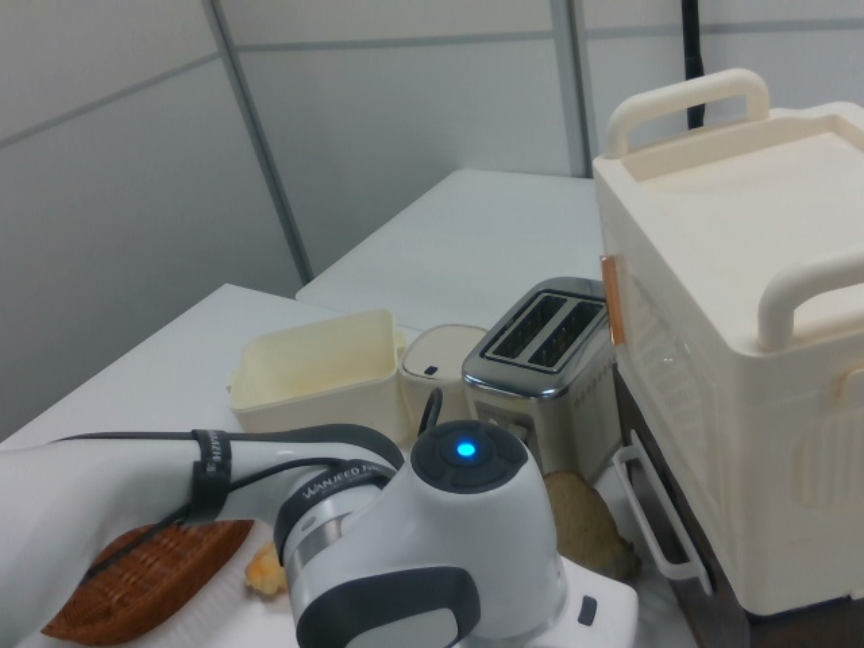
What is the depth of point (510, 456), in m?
0.493
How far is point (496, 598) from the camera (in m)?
0.512
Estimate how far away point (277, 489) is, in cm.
56.6
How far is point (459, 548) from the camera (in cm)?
48.4
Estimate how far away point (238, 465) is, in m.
0.549
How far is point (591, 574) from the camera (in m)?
0.579
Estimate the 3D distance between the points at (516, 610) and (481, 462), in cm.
11.2
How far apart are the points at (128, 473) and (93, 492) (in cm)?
3.5
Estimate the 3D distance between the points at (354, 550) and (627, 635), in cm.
19.9
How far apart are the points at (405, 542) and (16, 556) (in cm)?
20.5
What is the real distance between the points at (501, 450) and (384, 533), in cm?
8.6
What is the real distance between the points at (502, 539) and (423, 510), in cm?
5.1
